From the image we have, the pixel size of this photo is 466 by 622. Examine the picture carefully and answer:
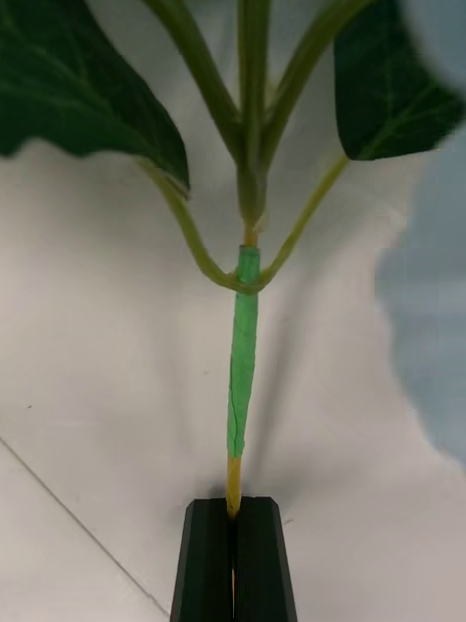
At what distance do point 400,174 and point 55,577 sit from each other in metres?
0.139

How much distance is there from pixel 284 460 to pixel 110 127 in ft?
0.273

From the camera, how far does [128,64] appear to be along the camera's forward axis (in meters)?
0.070

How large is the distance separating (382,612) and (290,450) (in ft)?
0.216

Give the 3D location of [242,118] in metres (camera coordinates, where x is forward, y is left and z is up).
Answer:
(0.072, -0.002, 0.035)

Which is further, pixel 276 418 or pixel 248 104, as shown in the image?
pixel 276 418

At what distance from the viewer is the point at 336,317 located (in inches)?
3.39

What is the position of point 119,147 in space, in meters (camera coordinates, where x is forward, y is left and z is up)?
(0.070, 0.020, 0.029)

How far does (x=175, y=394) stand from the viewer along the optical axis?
3.65 inches

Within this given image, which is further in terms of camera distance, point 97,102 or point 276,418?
point 276,418

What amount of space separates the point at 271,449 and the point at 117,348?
0.045 m

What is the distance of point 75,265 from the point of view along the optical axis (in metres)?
0.083

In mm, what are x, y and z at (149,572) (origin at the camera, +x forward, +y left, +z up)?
(112, 24, -76)

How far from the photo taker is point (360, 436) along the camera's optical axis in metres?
0.096

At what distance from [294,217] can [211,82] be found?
29 mm

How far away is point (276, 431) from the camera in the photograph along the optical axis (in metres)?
0.096

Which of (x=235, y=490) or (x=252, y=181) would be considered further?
(x=235, y=490)

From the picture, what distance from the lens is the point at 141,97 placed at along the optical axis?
6.9 cm

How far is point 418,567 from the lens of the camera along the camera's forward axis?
11.1 centimetres

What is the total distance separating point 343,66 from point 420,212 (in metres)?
0.031

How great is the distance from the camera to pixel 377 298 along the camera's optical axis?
8.5cm
